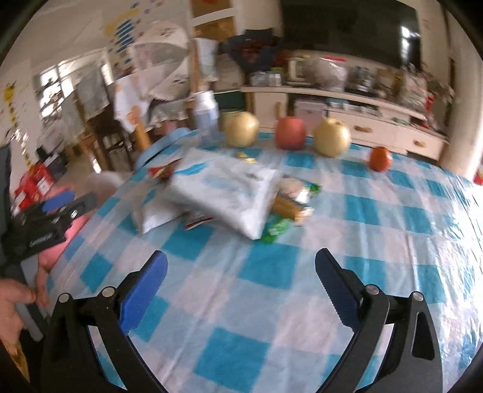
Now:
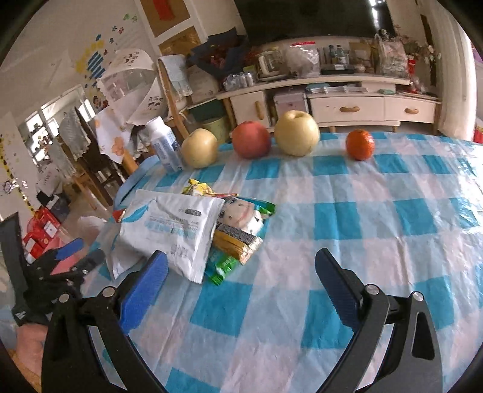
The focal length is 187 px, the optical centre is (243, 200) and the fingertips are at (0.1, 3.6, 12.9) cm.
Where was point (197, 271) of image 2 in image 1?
[256, 227]
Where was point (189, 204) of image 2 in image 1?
[250, 170]
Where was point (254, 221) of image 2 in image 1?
[303, 195]
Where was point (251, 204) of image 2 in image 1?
[301, 182]
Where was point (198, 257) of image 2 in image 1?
[259, 214]
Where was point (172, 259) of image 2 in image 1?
[234, 213]
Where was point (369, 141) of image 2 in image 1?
[388, 157]
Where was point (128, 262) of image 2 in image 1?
[164, 217]
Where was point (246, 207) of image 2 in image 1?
[297, 183]
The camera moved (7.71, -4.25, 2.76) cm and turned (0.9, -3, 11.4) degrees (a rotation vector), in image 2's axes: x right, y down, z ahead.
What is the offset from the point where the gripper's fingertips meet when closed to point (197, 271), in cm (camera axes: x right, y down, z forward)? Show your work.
Match in image 1: (256, 227)
Lens distortion: small
Corrected for the turn = (256, 227) rotated by (-0.9, 3, -11.4) degrees = (271, 226)
Disparity in x = 271 - 197 = 74 px
Pixels from centre = 271 - 243 = 28 px
Depth = (focal length × move right - pixels from centre × move ahead) / disparity = (187 × 7.71 - 28 × 2.76) / 74 = (1441.77 - 77.28) / 74 = 1364.49 / 74 = 18.4 cm
Right of the camera ≈ -4.8 cm
Down from the camera ≈ 7.6 cm
Offset = (right, down, depth) - fingertips = (-4.8, 7.6, 18.4) - (0.1, 3.6, 12.9) = (-4.9, 4.0, 5.5) cm
Between the fingers? no
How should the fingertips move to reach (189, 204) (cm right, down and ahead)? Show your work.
Match in image 1: (250, 170)
Lens distortion: small
Corrected for the turn = (250, 170) rotated by (-0.9, 3, -11.4) degrees = (254, 171)
Disparity in x = 254 - 189 = 65 px
Pixels from centre = 254 - 243 = 11 px
Depth = (focal length × move right - pixels from centre × move ahead) / disparity = (187 × 7.71 - 11 × 2.76) / 65 = (1441.77 - 30.36) / 65 = 1411.41 / 65 = 21.7 cm
Right of the camera ≈ -6.5 cm
Down from the camera ≈ 0.5 cm
Offset = (right, down, depth) - fingertips = (-6.5, 0.5, 21.7) - (0.1, 3.6, 12.9) = (-6.6, -3.1, 8.8) cm
Between the fingers? no
